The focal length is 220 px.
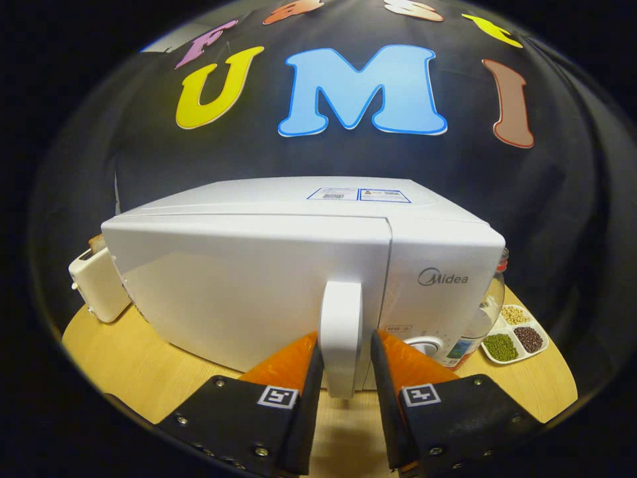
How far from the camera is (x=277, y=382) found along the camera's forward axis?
78 millimetres

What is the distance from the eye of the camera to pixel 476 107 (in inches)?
11.67

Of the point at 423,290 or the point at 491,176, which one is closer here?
the point at 423,290

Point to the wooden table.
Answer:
[133,372]

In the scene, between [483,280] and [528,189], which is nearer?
[483,280]

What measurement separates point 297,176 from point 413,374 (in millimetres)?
460

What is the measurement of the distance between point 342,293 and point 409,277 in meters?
0.04

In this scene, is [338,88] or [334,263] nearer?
[334,263]

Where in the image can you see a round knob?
(426, 346)

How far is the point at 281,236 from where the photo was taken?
0.359 ft

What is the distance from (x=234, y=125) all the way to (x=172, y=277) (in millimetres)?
470

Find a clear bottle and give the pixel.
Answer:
[484,319]

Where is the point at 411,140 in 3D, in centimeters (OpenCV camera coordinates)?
(18.3, -23.7, 37.6)

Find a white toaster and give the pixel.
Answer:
(97, 282)

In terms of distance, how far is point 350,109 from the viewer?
0.38 metres

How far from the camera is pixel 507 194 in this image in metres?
0.36

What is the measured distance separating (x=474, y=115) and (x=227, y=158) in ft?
1.93

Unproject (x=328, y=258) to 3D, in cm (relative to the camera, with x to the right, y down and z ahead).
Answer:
(0.5, 1.1, 10.9)

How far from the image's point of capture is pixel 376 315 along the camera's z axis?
122 millimetres

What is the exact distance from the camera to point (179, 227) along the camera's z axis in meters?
0.12

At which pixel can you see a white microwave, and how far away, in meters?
[238, 279], 0.128 meters

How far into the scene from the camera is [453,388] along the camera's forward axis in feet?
0.17
